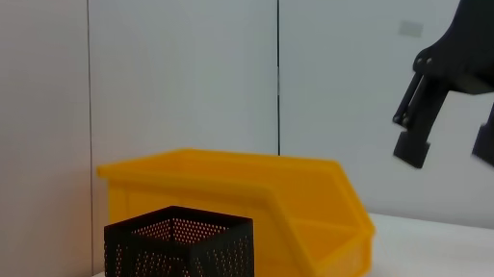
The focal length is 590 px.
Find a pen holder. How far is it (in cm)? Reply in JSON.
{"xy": [178, 265], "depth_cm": 33.9}
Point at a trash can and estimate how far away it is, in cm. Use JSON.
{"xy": [270, 213], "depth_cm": 44.6}
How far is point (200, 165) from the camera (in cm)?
62.9
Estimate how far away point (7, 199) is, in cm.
53.2
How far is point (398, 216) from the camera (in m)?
0.828
